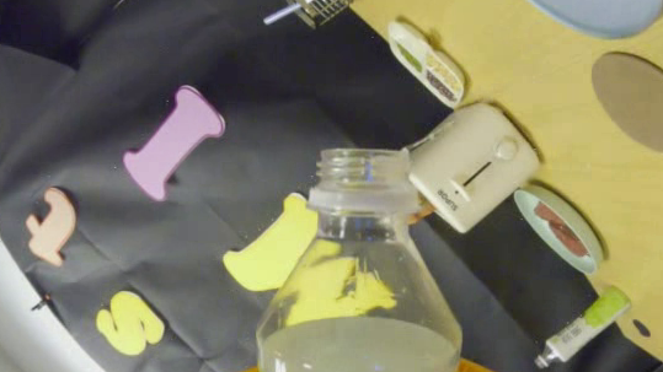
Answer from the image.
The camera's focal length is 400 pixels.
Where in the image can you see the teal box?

This photo doesn't show any teal box.

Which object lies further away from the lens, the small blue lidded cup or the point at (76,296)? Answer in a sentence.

I don't see the small blue lidded cup anywhere in the frame.

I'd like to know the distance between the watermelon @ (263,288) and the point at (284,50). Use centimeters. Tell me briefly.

I don't see the watermelon anywhere in the frame.

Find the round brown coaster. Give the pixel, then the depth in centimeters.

(643,102), 22.3 centimeters

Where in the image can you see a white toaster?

(471,165)

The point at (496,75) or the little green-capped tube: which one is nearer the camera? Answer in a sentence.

Out of the point at (496,75) and the little green-capped tube, closest to the camera is the point at (496,75).

